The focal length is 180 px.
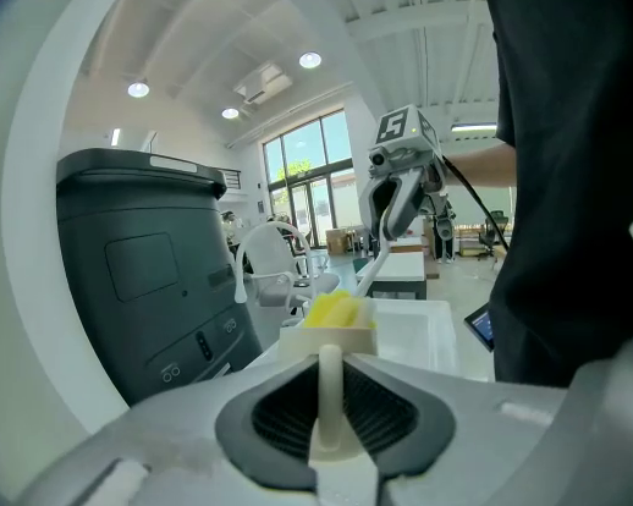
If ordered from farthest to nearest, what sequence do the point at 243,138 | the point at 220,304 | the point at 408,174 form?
1. the point at 243,138
2. the point at 220,304
3. the point at 408,174

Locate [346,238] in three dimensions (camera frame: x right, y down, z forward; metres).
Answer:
(0.819, -0.388, 5.003)

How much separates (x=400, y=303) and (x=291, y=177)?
612.8cm

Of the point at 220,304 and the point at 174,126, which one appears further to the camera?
the point at 174,126

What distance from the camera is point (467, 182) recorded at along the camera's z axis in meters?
0.199

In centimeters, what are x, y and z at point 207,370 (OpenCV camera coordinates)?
(-30.4, 31.9, 41.1)

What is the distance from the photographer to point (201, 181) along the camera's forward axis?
1.443 ft

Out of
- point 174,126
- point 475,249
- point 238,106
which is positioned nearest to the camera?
point 475,249

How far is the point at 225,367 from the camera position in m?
0.470

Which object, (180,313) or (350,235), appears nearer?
(180,313)

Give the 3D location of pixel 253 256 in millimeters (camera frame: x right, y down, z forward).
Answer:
(-388, 17, 1110)

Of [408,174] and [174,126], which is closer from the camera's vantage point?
[408,174]

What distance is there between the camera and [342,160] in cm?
512.2

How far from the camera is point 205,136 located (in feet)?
16.253

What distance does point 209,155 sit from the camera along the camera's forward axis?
17.111ft

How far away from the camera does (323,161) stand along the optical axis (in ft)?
17.736

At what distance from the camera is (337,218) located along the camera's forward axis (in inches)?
218.83

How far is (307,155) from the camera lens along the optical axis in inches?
220.47

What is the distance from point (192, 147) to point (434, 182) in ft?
21.757

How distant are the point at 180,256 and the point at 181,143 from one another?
613.5cm

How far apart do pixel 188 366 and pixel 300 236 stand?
1.462ft

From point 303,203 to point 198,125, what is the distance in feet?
13.804

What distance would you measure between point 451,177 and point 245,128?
285.39 inches
